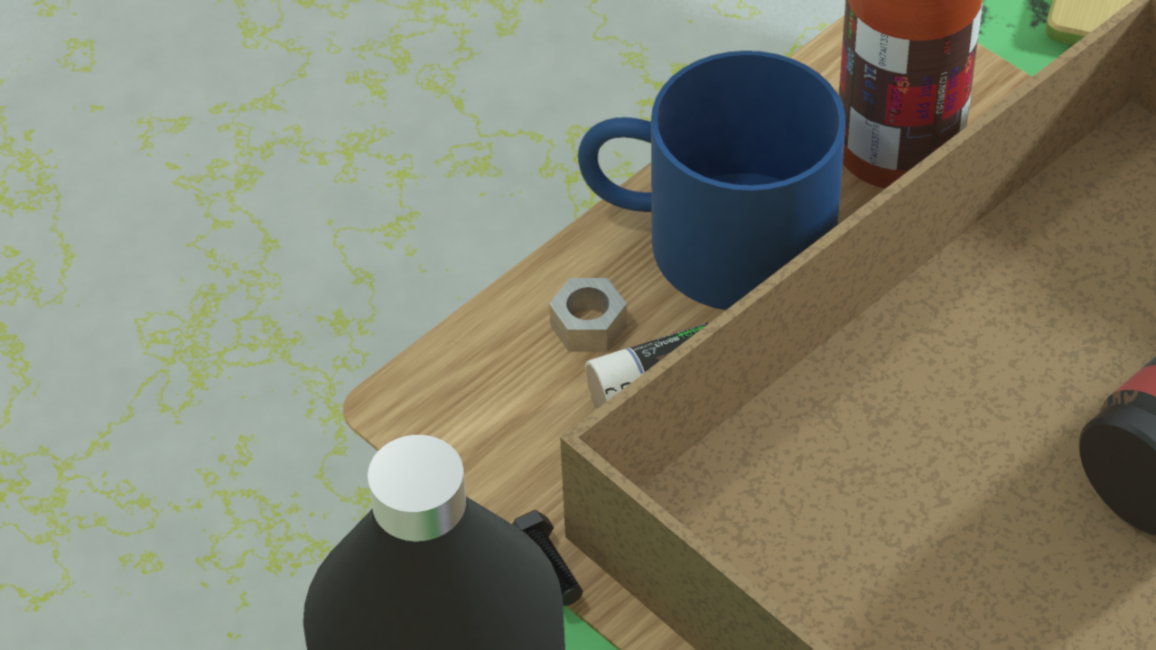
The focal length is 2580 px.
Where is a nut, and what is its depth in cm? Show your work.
Pixel: (583, 300)
Opposite edges: (550, 314), (626, 314)
Apparent size = 626 - 550 = 76 px
Real size ≈ 3.6 cm
Distance = focal length × real size / apparent size = 2580 × 3.6 / 76 = 122.2 cm
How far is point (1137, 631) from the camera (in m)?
1.127
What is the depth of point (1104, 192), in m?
1.291
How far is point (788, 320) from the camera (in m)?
1.193
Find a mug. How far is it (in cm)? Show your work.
Pixel: (736, 143)
Opposite edges: (652, 223), (831, 86)
Apparent size = √((831 - 652)² + (223 - 86)²) = 225 px
Real size ≈ 10.8 cm
Distance = focal length × real size / apparent size = 2580 × 10.8 / 225 = 123.8 cm
